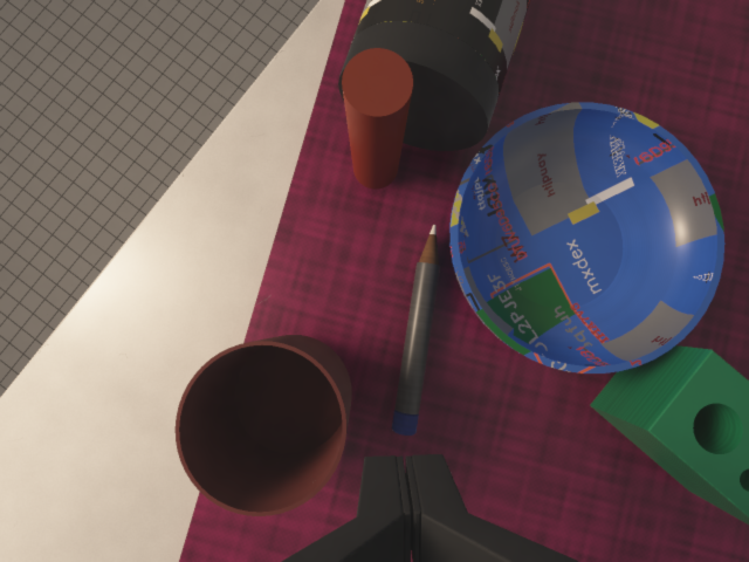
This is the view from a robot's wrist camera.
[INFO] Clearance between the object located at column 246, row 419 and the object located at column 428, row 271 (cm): 2.1 centimetres
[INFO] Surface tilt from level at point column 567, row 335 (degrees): 35 degrees
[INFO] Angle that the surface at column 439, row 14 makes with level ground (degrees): 0 degrees
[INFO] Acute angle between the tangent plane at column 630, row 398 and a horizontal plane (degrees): 90 degrees
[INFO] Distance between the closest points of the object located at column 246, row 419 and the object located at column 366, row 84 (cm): 8.2 centimetres
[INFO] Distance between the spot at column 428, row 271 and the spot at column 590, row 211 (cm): 9.0 centimetres
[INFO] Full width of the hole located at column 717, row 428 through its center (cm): 2.0 centimetres
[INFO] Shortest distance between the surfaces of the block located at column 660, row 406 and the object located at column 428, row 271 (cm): 8.5 centimetres
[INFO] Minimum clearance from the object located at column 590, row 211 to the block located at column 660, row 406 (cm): 0.4 centimetres
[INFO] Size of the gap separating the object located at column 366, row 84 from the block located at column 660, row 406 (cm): 15.0 centimetres
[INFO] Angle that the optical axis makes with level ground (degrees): 86 degrees
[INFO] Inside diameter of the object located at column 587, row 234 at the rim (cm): 11.5 centimetres
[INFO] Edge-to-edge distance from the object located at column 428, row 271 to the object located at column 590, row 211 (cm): 1.1 centimetres
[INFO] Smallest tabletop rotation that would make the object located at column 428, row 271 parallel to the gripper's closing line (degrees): 80 degrees
